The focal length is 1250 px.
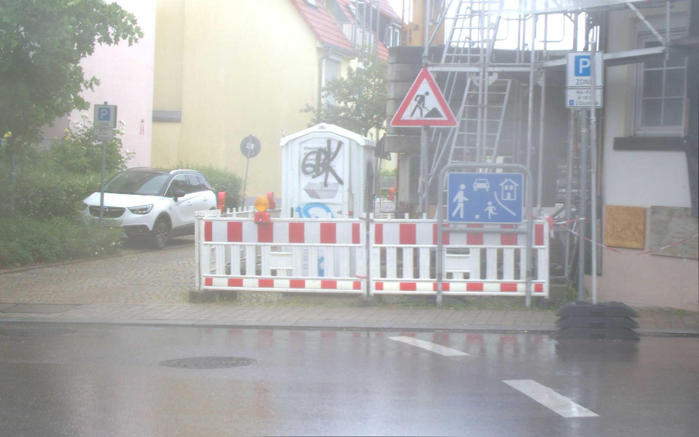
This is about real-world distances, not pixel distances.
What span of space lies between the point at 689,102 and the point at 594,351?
3.64 meters

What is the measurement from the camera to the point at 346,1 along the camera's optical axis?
48.3 m

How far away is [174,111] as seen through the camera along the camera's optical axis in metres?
42.0

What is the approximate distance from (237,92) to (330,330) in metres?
28.7

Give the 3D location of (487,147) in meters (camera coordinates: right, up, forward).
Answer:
(2.18, 1.03, 19.41)

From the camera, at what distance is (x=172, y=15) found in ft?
142

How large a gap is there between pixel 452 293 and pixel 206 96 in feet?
91.4

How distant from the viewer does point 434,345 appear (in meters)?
12.1

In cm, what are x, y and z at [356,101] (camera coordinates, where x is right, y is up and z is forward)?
(29, 349, 3905)

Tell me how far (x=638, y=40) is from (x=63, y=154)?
15.7 meters

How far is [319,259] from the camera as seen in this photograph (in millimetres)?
15287

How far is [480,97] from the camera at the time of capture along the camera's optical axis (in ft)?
60.6

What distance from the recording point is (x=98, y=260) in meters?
21.7

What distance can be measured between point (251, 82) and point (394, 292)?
26959mm

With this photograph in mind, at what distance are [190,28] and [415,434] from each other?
120ft

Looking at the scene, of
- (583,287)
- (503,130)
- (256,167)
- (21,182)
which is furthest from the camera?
(256,167)

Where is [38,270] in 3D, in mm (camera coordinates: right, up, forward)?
(-4903, -880, 19821)

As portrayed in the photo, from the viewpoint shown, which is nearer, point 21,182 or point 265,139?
point 21,182

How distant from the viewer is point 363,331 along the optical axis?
43.7 ft

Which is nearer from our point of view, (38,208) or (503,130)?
(503,130)

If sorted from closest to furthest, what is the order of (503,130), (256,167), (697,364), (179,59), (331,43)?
1. (697,364)
2. (503,130)
3. (256,167)
4. (331,43)
5. (179,59)

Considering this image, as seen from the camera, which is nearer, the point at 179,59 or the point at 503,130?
the point at 503,130

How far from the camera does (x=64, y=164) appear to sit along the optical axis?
27.7m
